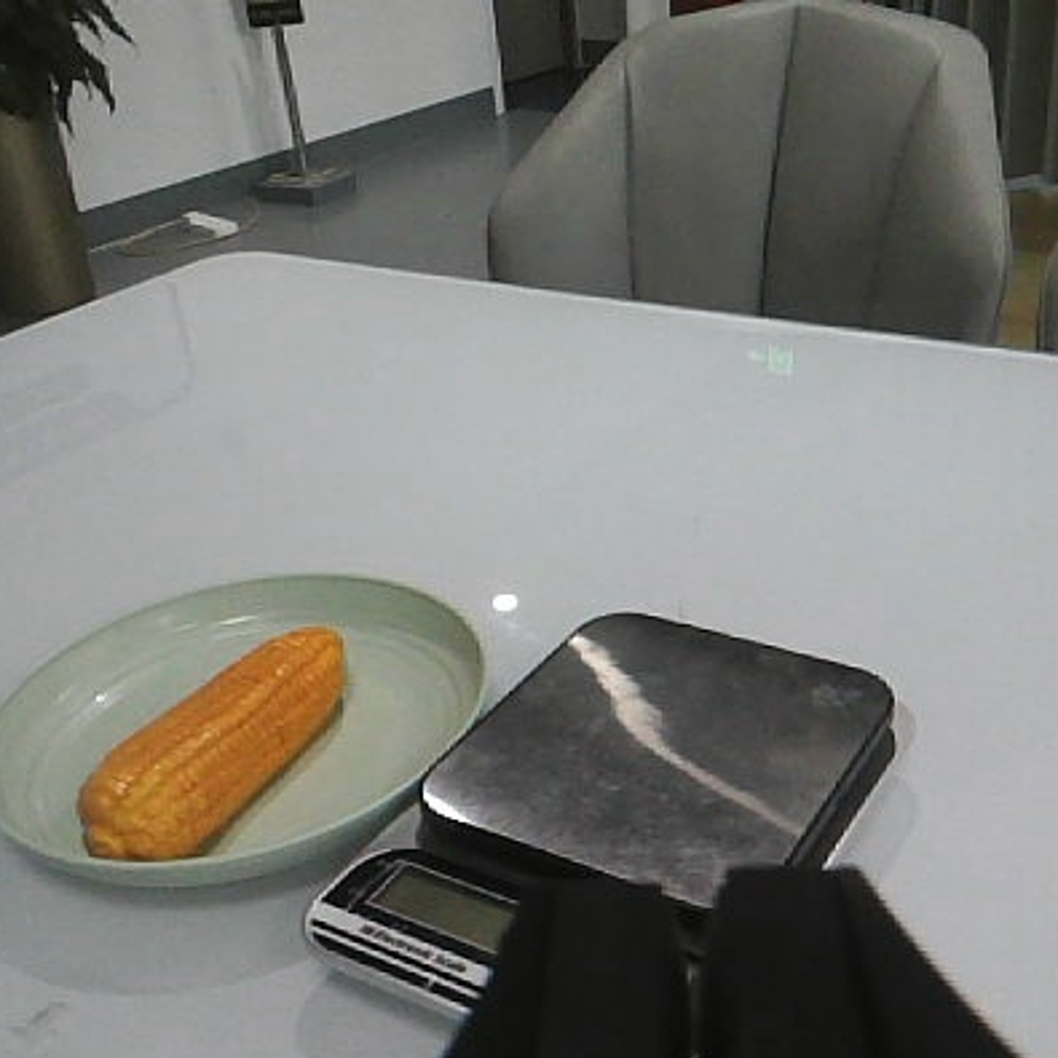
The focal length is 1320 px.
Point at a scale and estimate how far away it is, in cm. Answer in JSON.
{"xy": [665, 756], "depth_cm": 46.8}
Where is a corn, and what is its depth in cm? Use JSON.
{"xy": [167, 791], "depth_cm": 46.4}
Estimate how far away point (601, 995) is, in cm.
9.4
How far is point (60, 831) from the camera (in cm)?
49.4
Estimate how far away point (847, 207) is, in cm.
118.7
